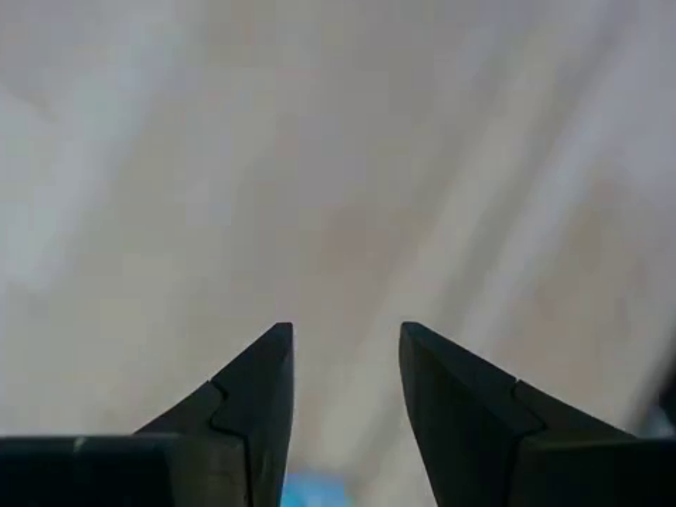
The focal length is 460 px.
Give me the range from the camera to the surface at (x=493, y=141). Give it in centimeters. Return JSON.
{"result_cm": 31.2}
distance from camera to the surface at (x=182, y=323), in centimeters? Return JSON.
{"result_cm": 28.8}
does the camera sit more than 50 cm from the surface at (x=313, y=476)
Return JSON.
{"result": false}
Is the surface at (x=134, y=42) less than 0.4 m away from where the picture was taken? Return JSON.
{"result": true}
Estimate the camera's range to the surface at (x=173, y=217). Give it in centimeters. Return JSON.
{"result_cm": 28.0}
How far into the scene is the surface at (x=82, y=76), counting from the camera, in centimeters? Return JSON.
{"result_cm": 26.0}
